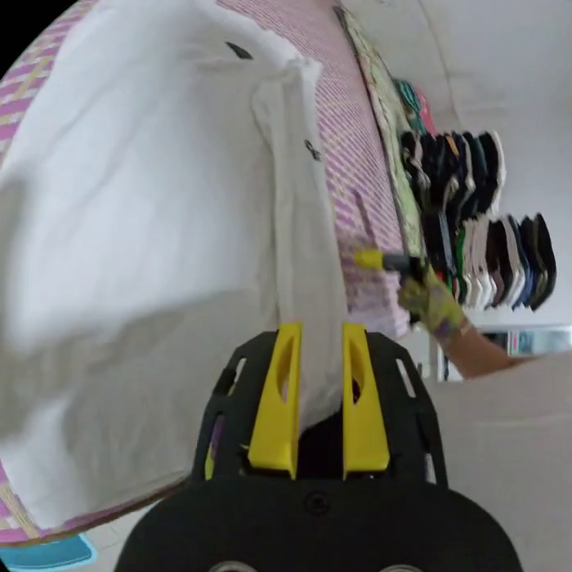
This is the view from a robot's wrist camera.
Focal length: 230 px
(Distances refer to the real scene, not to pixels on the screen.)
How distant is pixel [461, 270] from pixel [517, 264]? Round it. Around 25 centimetres.
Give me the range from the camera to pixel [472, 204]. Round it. Around 99 centimetres.
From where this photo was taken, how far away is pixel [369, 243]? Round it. Around 57 centimetres.
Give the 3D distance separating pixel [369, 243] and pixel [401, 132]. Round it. Around 92 centimetres.
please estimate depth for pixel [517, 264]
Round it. Around 61 centimetres.
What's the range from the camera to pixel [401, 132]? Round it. Around 99 centimetres.
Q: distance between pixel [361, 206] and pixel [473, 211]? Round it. Around 106 centimetres.
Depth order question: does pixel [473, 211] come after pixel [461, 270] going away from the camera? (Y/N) Y.
